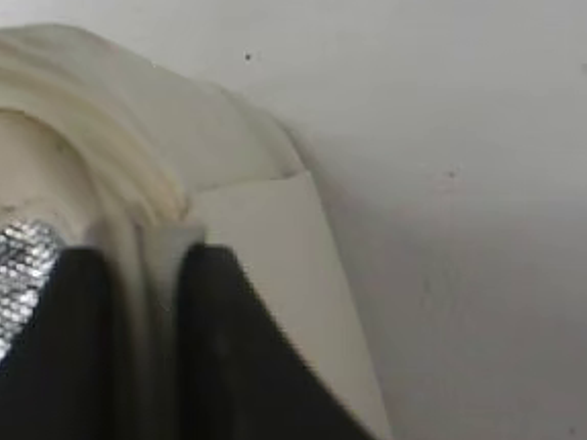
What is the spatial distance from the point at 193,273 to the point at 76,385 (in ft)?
0.081

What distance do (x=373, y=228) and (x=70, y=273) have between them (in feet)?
0.451

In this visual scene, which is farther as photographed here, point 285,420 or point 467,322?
point 467,322

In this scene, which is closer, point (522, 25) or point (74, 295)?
point (74, 295)

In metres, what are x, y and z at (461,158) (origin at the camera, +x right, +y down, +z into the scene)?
(0.038, -0.014, 0.236)

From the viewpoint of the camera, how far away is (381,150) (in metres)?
0.238

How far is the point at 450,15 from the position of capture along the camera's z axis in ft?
0.767

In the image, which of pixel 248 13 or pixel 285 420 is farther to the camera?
pixel 248 13

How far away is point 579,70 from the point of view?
0.230 m

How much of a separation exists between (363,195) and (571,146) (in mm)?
47

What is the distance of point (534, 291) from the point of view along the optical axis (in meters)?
0.235

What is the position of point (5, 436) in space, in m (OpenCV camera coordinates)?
(-0.023, 0.017, 0.080)

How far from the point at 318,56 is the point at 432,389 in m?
0.081

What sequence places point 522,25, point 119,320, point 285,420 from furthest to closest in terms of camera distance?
point 522,25
point 119,320
point 285,420

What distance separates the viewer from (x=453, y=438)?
241 mm

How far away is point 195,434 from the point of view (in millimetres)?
94

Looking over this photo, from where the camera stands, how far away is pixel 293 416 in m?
0.085

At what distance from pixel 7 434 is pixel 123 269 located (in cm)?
2.9

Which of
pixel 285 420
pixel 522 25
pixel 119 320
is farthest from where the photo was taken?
pixel 522 25

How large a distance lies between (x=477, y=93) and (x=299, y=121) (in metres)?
0.041

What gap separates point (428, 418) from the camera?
9.49 inches

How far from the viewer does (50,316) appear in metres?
0.099

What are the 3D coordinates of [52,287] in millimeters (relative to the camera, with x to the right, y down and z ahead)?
(-25, 7, 105)
